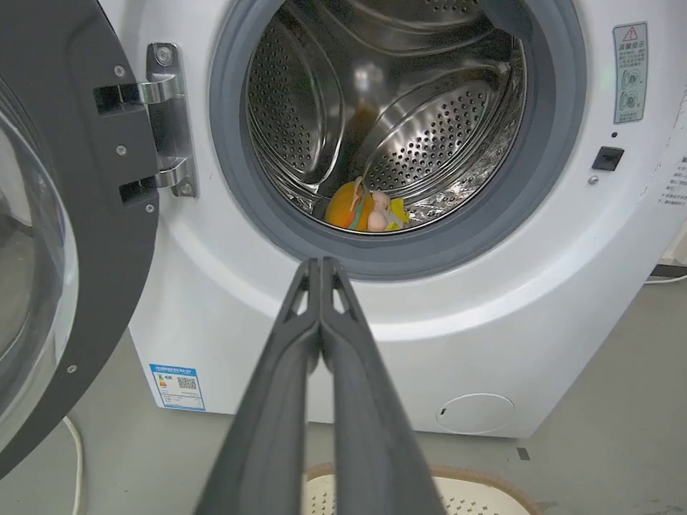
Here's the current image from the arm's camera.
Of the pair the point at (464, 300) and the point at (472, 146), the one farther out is the point at (472, 146).
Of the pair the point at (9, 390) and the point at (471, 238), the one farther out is the point at (471, 238).
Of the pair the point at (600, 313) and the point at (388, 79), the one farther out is the point at (388, 79).
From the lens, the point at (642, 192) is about 13.1 inches away.
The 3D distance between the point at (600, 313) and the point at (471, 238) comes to 7.3 inches.
